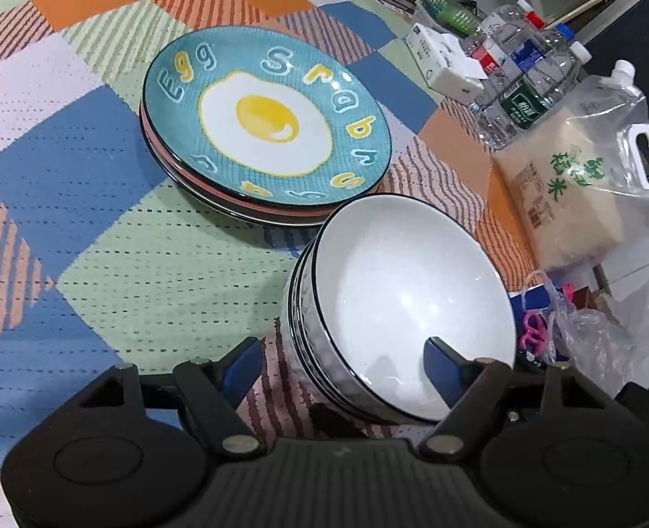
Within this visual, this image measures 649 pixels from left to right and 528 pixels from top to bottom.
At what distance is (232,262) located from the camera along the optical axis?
0.713ft

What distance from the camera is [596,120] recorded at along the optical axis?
314 mm

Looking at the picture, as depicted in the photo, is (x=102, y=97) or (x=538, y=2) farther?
(x=538, y=2)

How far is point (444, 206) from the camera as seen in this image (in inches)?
13.26

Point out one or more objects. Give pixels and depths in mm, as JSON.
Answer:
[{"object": "white box", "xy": [448, 61], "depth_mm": 434}, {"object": "patchwork tablecloth", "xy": [102, 272], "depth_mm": 173}]

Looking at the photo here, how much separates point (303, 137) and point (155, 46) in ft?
0.608

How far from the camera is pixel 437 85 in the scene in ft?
1.510

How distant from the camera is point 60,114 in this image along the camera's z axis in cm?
19.1

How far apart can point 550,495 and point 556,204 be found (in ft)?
1.338

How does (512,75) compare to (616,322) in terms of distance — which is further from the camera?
(616,322)

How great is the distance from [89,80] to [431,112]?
0.410 m

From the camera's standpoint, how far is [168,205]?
0.695 ft

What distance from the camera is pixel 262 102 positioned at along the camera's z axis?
25.5 cm

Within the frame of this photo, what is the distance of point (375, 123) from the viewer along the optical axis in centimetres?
27.9

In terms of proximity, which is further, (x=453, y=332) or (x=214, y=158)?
(x=214, y=158)

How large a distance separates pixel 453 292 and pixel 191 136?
190 millimetres

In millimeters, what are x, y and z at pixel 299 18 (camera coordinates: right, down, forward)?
(-39, -334, 391)

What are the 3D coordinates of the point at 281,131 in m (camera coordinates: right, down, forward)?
(-0.033, -0.101, 0.252)
